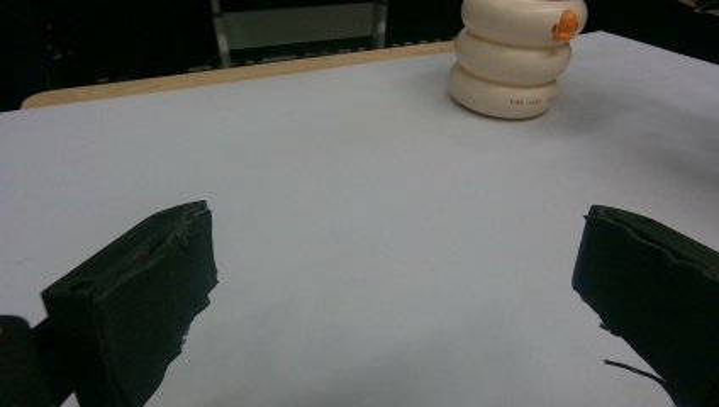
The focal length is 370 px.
Prompt: distance camera the holder near (512, 60)
Response: 30.6 cm.

Prompt: Can you measure the holder near (512, 60) to the spot at (217, 102)?
Response: 26.7 cm.

Prompt: What's the camera depth reading for the spot at (567, 144)?
Response: 31.1 cm.

